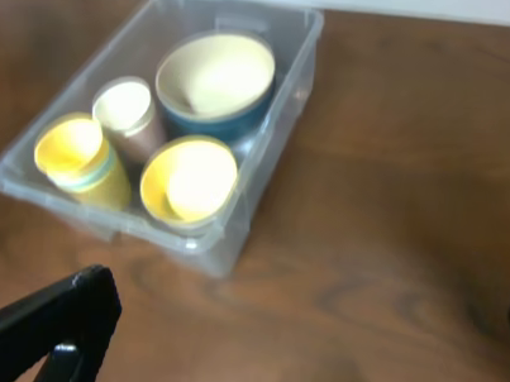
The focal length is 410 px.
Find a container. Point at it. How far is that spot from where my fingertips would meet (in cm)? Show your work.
Where the fingertips would meet: pixel (306, 304), depth ≈ 9.5 cm
Container: pixel (180, 14), depth ≈ 65.8 cm
Forward = object depth - fingertip depth = 65.8 - 9.5 = 56.3 cm
Right of the fingertips ≈ -20.4 cm
Down from the fingertips ≈ -25.9 cm
Total distance = √(forward² + right² + down²) = √(56.3² + (-20.4)² + (-25.9)²) = 65.2 cm
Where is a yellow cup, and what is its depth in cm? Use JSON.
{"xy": [76, 156], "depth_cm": 49.2}
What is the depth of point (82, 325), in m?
0.086
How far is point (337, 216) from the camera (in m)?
0.548
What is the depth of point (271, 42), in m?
0.653
